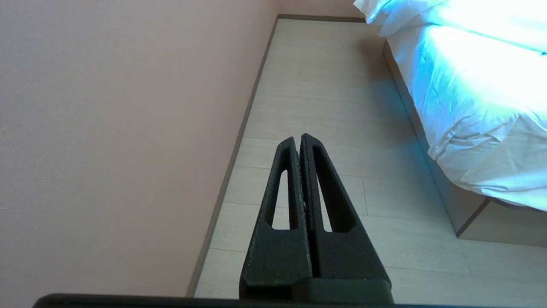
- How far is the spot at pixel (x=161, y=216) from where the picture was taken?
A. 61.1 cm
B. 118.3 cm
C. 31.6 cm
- A
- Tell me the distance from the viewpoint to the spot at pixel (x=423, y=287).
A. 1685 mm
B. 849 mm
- B
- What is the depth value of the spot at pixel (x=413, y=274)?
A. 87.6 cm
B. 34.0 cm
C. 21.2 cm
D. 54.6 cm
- A
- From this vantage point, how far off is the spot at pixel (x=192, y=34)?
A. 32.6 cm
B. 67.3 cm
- B
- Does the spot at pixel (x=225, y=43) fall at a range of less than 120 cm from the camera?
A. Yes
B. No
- A
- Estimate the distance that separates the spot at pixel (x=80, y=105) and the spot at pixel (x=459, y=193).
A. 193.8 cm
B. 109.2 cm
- B
